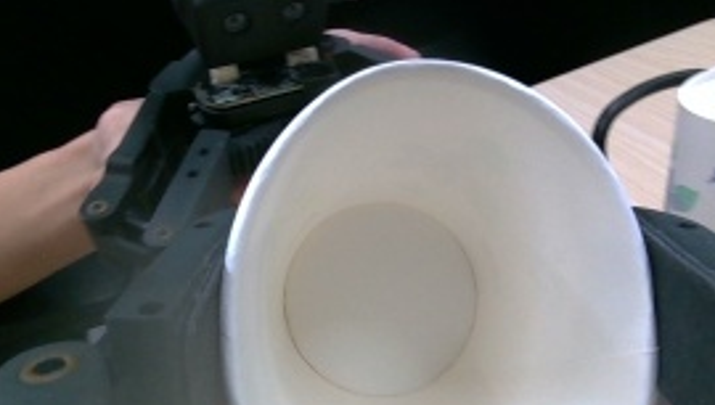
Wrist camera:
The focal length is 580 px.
Using depth, how far is the point at (221,295) from the point at (348,393)? Use millimetres. Number only.
Answer: 59
For this image, determine the depth of the point at (620,401). Use millimetres. Number only.
Answer: 85
What's the front-to-back distance from the point at (546,194) to the point at (348,393), relative to the camera? Use millimetres. Number only.
Answer: 31
Which one's further back, the point at (231,332) or the point at (358,340)?
Answer: point at (358,340)
I'd like to know the distance between the point at (620,401) and the point at (546,194). Use millimetres. Number only.
Answer: 34
